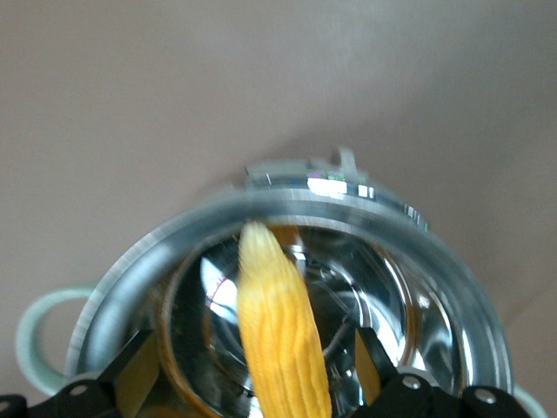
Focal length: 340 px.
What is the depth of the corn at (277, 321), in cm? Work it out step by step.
Actual span ≈ 3.9 cm
Opposite edges: (239, 331), (312, 314)
Span in pixels = √((312 - 239)² + (331 - 314)²) = 75 px
Depth = focal length × actual span / span in pixels = 340 × 3.9 / 75 = 17.7 cm
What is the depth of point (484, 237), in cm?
30.3
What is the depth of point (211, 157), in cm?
29.1
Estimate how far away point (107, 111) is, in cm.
28.6
